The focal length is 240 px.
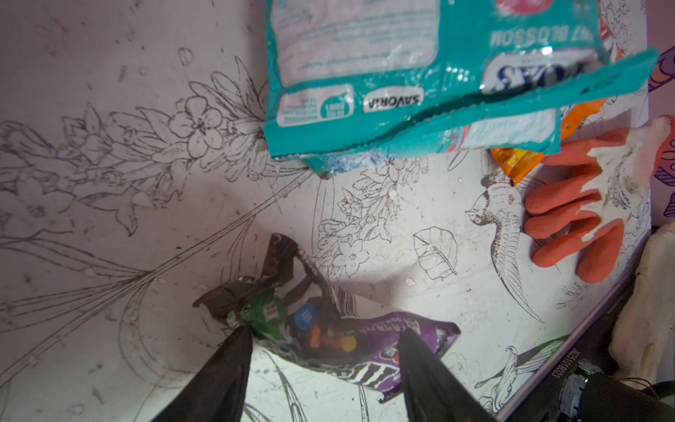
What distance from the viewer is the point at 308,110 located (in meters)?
0.087

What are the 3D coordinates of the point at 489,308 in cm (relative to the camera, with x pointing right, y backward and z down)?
(13.4, -18.9, 7.7)

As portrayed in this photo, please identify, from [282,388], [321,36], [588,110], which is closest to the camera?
[321,36]

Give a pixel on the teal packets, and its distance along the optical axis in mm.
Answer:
(365, 73), 82 mm

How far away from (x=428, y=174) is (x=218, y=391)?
0.148m

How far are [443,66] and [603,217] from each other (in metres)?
0.248

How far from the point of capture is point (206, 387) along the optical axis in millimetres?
64

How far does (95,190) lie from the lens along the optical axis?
8.9cm

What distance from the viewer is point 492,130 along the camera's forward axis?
12.0 centimetres

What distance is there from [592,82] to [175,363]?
0.187m

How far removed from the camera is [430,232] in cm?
15.9

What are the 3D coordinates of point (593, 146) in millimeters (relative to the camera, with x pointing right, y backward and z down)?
(212, -185, -44)

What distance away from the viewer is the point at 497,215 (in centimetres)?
18.6

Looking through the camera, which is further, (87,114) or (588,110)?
(588,110)

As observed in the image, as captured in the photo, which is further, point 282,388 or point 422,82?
point 282,388

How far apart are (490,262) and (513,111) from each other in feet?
0.461

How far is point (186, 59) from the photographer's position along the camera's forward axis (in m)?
0.099

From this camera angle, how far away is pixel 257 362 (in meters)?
0.118
